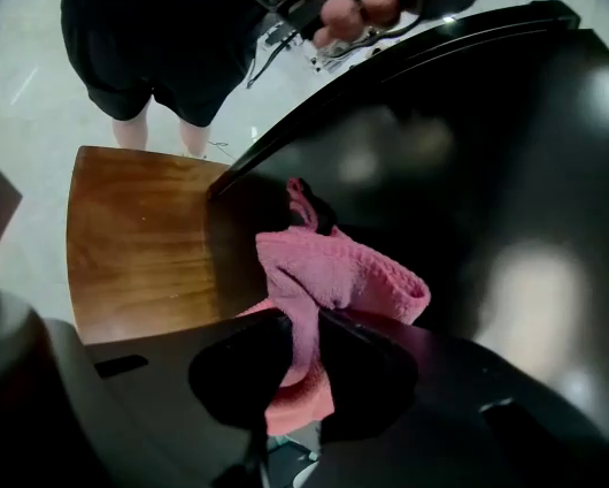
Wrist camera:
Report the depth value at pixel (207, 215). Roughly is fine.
28 cm
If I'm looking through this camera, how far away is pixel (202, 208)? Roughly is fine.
28 cm
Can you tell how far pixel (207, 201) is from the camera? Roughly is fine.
28 cm
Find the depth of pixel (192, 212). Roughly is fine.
27 cm
